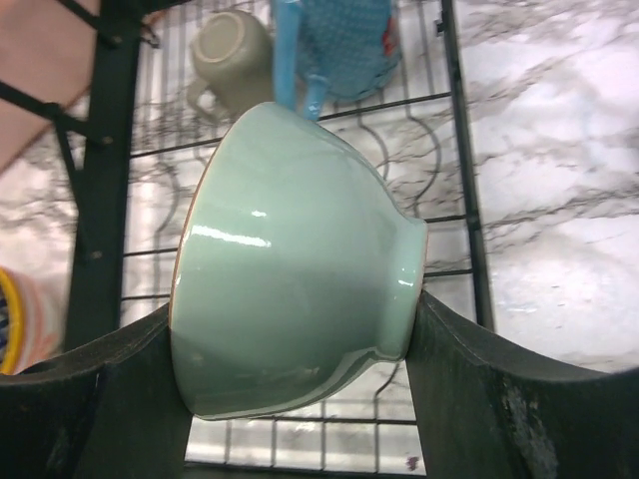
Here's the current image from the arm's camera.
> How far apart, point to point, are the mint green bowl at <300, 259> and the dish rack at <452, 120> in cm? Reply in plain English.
Just about 23.7cm.
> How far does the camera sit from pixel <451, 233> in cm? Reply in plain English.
It's about 27.9cm away.
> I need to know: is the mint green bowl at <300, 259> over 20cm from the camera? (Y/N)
N
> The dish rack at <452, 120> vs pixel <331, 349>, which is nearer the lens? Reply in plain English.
Pixel <331, 349> is closest.
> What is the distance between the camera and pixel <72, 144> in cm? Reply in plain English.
The camera is 28.2cm from pixel <72, 144>.
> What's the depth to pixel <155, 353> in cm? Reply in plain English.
About 9.6cm from the camera.
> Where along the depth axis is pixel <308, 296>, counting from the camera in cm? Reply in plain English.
Pixel <308, 296> sits about 10.3cm away.
